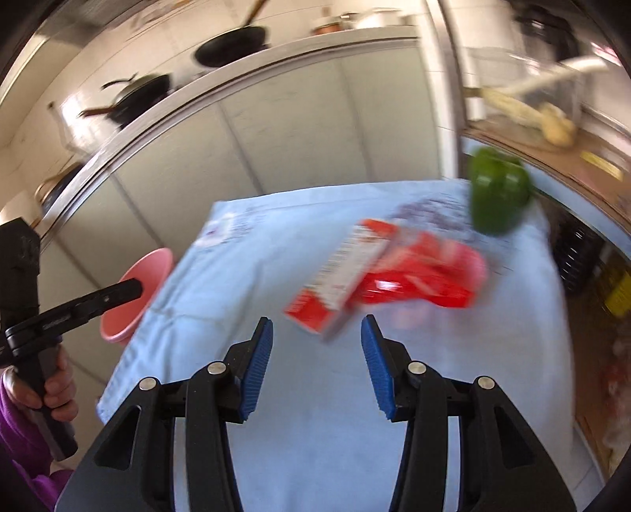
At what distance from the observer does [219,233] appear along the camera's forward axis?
395 millimetres

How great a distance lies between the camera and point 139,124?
1.539 ft

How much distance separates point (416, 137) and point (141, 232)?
108.5 centimetres

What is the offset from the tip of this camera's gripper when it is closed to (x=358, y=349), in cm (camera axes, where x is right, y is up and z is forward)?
(3.3, -3.7, 5.8)

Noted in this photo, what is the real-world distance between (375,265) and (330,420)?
0.448 ft

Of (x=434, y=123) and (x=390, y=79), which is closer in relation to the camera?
(x=390, y=79)

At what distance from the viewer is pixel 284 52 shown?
50.4cm

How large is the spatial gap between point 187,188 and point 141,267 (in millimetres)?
320

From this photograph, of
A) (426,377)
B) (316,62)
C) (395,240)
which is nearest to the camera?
(426,377)

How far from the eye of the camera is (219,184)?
69.4cm

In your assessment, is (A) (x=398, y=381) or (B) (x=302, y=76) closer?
(A) (x=398, y=381)

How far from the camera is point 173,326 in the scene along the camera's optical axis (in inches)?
10.78

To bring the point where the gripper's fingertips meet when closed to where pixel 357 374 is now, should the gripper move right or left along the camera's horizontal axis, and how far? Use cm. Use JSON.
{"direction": "right", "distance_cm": 3.0}

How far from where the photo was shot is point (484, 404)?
0.169ft

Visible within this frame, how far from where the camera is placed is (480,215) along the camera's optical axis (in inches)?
7.78

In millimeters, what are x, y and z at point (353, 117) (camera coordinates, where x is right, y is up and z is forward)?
(124, 479, 711)

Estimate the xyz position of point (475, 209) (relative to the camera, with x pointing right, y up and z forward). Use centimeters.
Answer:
(15.6, 4.9, 19.8)

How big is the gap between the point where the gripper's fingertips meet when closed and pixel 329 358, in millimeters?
76

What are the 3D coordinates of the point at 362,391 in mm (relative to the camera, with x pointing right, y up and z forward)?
(34, -100, 162)

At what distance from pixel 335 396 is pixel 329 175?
2.502 ft

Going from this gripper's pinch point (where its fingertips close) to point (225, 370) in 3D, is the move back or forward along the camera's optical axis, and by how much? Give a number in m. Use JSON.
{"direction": "back", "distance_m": 0.055}

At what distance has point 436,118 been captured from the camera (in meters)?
0.800

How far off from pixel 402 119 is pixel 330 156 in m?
0.327

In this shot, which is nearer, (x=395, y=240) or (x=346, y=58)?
(x=395, y=240)

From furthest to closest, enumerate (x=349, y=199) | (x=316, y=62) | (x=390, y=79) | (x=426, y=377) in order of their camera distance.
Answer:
(x=390, y=79) → (x=316, y=62) → (x=349, y=199) → (x=426, y=377)

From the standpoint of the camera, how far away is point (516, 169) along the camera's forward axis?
0.498 feet

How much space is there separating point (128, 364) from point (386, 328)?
34.2 cm
